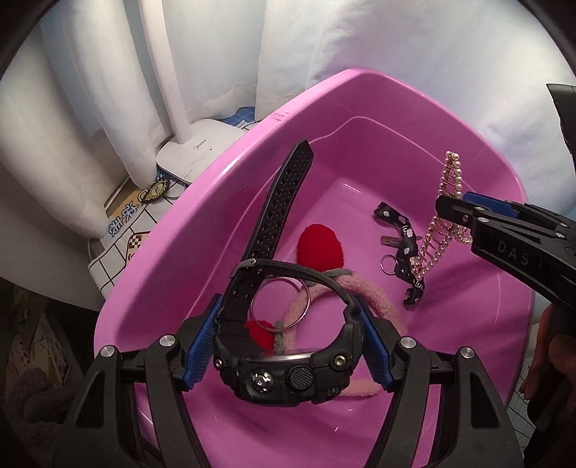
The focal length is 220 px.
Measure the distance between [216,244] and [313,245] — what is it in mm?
142

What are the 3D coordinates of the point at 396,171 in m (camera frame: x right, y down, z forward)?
(0.148, -0.095, 0.266)

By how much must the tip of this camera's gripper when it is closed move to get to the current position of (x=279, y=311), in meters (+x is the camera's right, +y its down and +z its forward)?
(-0.009, 0.048, 0.120)

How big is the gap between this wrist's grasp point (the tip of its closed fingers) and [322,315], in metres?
0.139

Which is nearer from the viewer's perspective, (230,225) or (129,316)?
(129,316)

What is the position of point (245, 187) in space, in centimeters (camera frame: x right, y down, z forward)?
(-2.6, -3.2, 12.9)

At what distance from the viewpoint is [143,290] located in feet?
0.276

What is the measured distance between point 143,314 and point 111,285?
9.48 inches

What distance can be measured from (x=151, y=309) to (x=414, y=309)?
0.297 meters

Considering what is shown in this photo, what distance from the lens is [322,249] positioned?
252mm

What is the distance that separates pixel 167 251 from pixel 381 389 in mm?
263

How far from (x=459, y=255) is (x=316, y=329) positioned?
0.207m

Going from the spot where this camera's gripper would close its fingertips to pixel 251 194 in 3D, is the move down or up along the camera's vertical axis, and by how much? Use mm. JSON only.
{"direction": "up", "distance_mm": 65}

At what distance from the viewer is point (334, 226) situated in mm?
302

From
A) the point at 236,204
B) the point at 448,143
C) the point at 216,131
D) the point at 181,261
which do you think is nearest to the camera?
the point at 181,261

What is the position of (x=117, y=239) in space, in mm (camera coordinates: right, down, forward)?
(-270, -2, 274)

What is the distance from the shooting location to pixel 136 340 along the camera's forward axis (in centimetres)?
8.5

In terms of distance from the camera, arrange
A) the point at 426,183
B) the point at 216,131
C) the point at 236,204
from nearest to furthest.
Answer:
1. the point at 236,204
2. the point at 426,183
3. the point at 216,131

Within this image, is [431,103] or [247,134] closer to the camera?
[247,134]

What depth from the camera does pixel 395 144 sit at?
0.237 m

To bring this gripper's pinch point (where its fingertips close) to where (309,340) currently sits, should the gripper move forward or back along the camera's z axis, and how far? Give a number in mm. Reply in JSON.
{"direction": "forward", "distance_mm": 110}

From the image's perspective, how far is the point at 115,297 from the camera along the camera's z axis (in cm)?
7.7

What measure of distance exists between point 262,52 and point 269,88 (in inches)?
2.79

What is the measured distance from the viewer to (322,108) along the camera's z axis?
0.154 meters

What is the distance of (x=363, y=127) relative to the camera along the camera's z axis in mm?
239

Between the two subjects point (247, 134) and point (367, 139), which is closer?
point (247, 134)

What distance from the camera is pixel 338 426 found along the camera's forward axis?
0.626 ft
